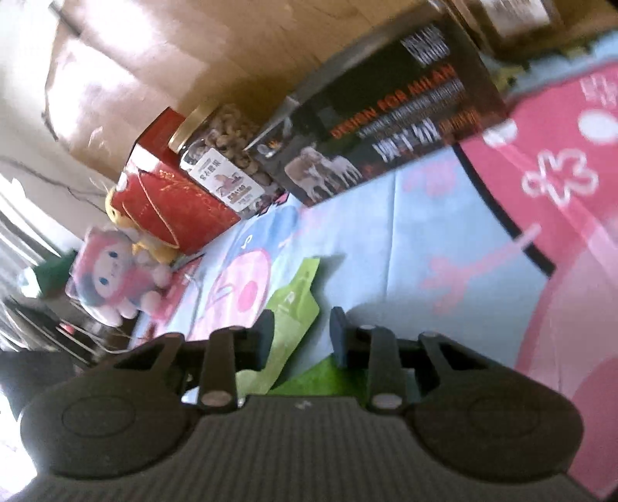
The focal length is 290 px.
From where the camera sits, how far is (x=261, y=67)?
1.108 ft

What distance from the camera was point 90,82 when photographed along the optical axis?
0.363 metres

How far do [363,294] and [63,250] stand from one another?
1014 mm

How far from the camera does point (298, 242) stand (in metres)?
0.244

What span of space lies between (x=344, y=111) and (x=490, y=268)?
5.18 inches

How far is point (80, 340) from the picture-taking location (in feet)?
2.060

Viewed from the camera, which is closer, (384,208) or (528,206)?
(528,206)

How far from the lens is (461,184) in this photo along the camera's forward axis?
0.142 metres

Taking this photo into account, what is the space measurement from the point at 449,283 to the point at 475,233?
28 mm

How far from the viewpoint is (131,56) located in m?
0.325

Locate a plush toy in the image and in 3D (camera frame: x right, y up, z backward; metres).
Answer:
(112, 273), at (-0.348, -0.047, -0.439)

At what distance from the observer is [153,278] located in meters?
0.504

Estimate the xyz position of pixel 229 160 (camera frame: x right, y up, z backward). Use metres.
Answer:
(-0.085, 0.103, -0.315)

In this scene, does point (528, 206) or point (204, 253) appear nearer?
point (528, 206)

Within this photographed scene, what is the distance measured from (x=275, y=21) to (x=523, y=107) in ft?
0.990

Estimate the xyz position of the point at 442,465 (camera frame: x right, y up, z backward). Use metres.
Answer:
(0.024, -0.038, -0.035)

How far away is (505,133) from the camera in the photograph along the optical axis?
13.1 cm

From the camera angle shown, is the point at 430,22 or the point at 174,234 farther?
the point at 174,234
